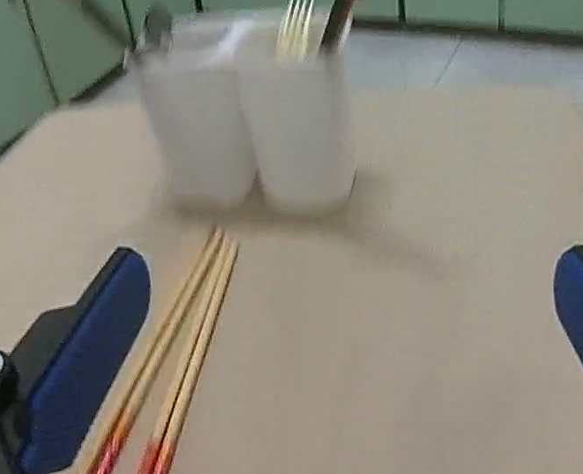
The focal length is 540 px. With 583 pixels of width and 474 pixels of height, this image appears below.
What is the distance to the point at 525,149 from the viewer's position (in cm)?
38.9

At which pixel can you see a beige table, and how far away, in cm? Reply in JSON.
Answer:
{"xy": [438, 372], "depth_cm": 26.8}

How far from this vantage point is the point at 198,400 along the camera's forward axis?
0.279 m

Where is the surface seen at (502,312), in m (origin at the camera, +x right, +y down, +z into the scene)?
(0.115, 0.046, 0.286)

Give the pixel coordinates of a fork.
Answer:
(296, 33)

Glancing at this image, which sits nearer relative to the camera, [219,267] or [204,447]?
[204,447]

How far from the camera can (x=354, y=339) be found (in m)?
0.294

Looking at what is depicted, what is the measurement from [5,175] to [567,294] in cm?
50.9

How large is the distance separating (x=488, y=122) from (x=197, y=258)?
25.9 cm

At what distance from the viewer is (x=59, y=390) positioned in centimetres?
7.9

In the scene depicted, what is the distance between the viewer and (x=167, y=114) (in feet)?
1.177

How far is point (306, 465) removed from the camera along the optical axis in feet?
0.796

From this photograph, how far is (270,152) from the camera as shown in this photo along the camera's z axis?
36.2 centimetres

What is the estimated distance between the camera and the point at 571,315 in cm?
9.8

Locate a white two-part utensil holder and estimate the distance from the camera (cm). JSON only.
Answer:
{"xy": [254, 116], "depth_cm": 34.4}

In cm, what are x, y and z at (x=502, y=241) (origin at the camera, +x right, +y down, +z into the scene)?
(13.2, 0.6, 32.5)

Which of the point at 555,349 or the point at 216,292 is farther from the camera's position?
the point at 216,292

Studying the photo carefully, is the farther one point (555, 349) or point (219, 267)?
point (219, 267)

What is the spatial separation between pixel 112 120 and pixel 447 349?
1.331ft

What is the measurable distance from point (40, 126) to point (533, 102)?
506mm
